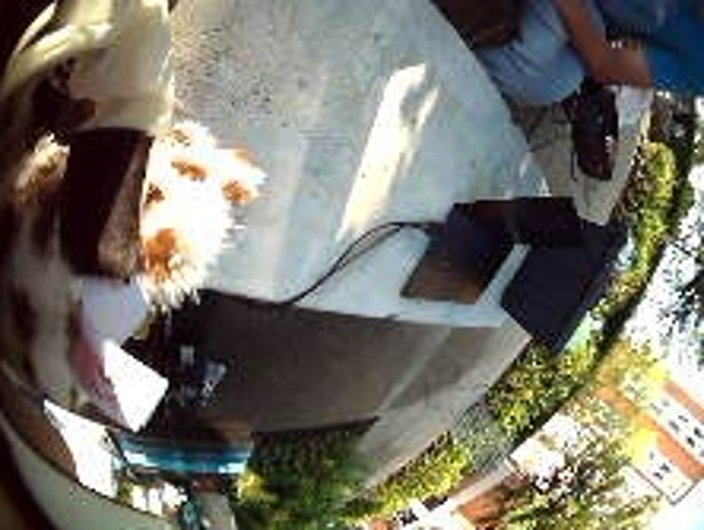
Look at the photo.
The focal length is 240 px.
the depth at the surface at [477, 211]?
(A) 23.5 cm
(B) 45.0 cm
(B)
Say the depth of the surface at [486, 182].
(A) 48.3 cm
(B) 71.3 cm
(A)
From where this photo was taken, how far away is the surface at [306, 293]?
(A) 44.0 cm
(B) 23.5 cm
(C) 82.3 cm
(A)
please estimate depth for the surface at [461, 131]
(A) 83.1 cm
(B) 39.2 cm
(B)
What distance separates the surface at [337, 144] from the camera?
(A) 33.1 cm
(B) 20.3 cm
(A)
